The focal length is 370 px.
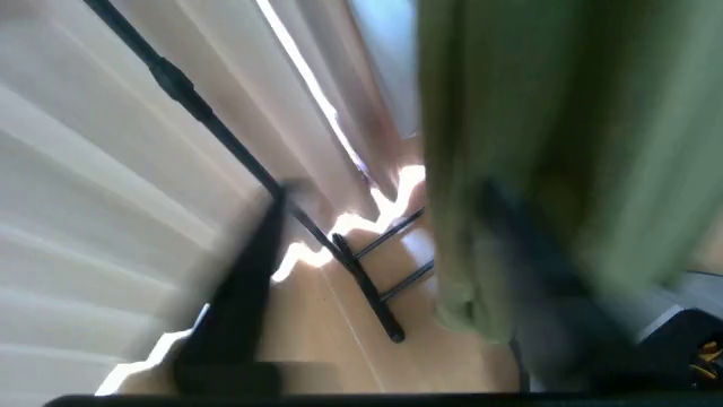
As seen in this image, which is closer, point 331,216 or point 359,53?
point 359,53

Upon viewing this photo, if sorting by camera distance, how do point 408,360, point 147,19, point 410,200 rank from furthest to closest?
1. point 410,200
2. point 408,360
3. point 147,19

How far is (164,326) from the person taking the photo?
3.860ft

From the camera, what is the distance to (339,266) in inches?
47.32

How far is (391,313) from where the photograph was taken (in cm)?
107.5

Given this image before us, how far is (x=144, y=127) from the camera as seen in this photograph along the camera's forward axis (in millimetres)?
720

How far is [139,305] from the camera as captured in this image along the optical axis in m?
1.051

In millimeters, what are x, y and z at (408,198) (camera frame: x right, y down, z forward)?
(177, -23, 1259)

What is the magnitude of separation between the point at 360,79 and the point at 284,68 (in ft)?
0.619

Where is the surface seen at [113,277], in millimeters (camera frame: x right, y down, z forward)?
(-612, 183, 924)

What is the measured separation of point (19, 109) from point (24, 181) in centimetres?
16.9

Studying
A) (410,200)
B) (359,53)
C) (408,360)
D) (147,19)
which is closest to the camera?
(147,19)

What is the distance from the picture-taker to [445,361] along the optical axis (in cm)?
97.2

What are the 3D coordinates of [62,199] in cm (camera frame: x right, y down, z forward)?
(-58.1, -1.1, 72.4)

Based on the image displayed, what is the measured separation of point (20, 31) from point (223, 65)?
28.9 centimetres

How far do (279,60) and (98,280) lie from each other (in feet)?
2.314

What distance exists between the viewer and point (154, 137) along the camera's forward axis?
743 millimetres

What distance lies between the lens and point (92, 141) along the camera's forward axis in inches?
25.54

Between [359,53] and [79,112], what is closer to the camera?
[79,112]

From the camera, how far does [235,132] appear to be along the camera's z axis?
81.0cm

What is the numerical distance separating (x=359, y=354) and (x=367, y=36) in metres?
0.829

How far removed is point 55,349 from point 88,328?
4.26 inches

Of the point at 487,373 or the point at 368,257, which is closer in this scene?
the point at 487,373
